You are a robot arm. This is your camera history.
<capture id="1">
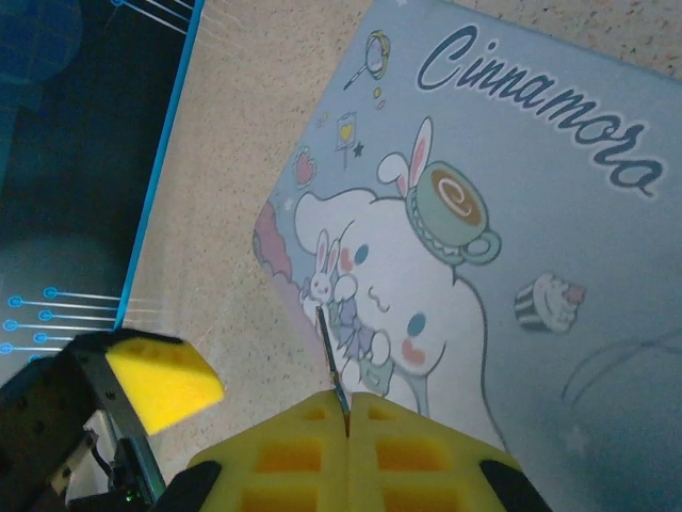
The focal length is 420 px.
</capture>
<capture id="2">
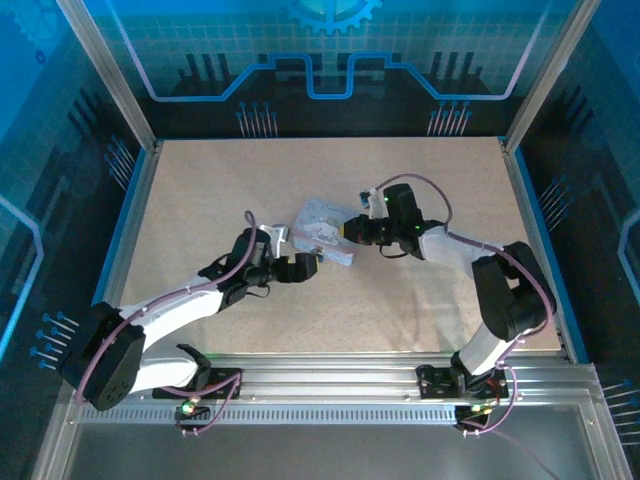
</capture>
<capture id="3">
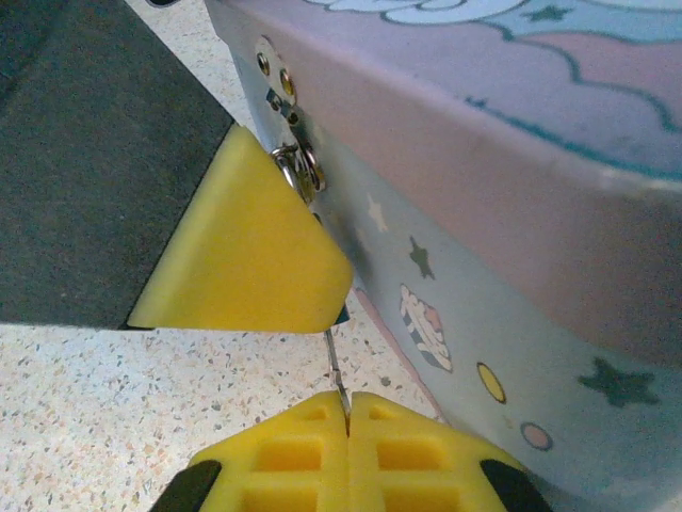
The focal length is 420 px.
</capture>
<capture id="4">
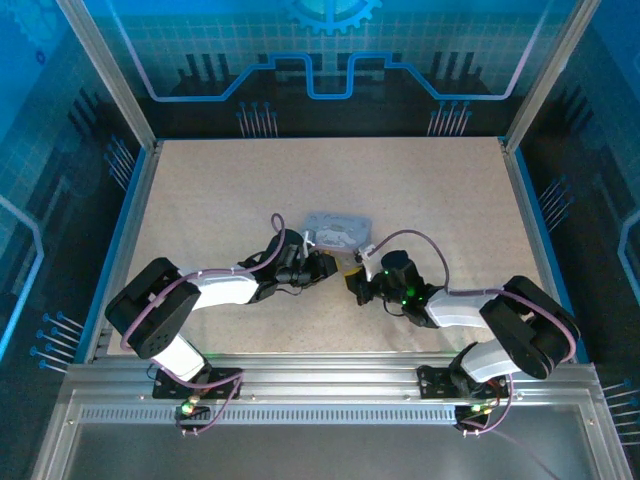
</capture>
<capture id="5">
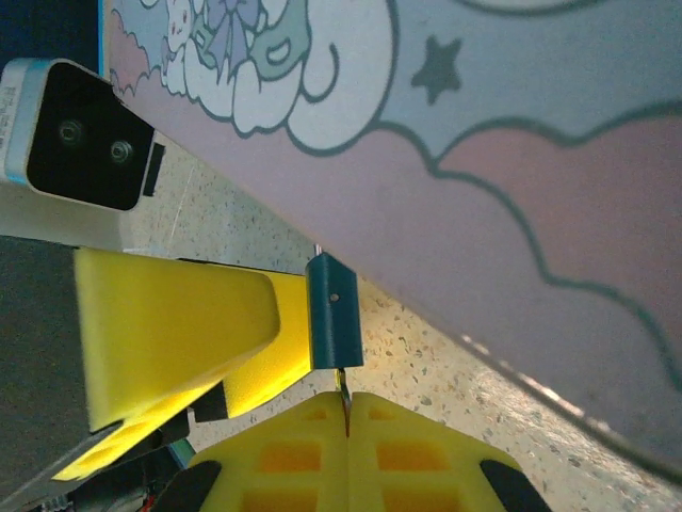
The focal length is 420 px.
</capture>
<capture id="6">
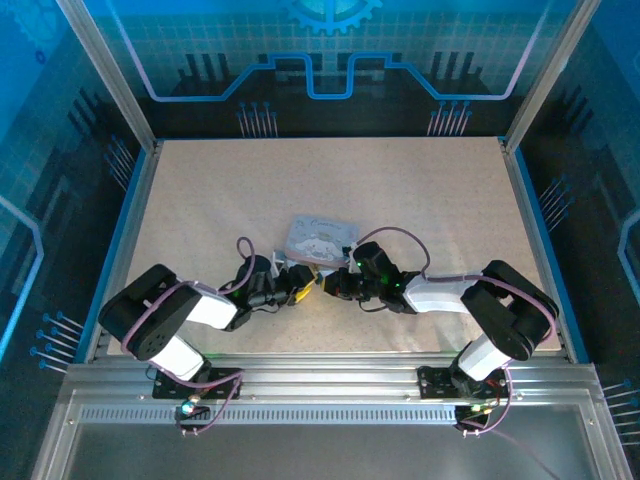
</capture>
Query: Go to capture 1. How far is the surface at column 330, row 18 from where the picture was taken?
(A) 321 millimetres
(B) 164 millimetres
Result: (A) 321 millimetres
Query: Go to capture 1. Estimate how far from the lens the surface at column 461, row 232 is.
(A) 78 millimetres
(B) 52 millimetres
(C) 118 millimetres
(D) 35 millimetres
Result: (C) 118 millimetres
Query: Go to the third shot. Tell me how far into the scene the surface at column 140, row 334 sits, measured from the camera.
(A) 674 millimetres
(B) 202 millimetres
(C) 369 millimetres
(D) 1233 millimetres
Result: (B) 202 millimetres
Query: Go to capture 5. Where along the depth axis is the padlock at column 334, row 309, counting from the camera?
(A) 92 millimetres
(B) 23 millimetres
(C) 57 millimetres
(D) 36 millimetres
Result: (A) 92 millimetres
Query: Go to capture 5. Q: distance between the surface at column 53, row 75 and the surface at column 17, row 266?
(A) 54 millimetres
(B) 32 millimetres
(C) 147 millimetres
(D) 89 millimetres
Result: (D) 89 millimetres
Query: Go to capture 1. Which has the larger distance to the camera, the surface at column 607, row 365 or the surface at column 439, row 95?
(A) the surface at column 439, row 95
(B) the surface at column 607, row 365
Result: (A) the surface at column 439, row 95
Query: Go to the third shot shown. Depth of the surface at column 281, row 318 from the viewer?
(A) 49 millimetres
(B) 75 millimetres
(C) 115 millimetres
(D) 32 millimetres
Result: (B) 75 millimetres
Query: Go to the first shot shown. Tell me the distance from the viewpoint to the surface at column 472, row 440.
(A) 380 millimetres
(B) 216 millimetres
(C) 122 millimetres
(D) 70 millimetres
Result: (D) 70 millimetres
